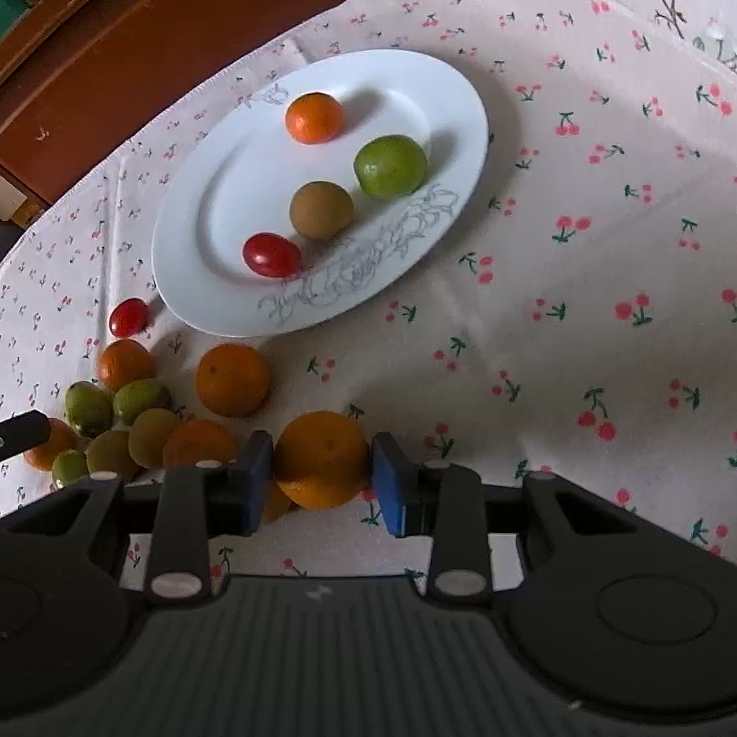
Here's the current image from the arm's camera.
Compare the depth of the orange located at (x=323, y=459) and the red tomato located at (x=271, y=256); which is closer to the camera? the orange
Compare the depth of the cherry-print cloth located at (x=616, y=258) and the green fruit located at (x=391, y=167); which is closer to the camera? the cherry-print cloth
Compare the depth of the brown fruit located at (x=321, y=210) and the white plate located at (x=221, y=199); which is closer to the camera? the brown fruit
check: width of the brown fruit located at (x=321, y=210) < 0.042 metres? yes
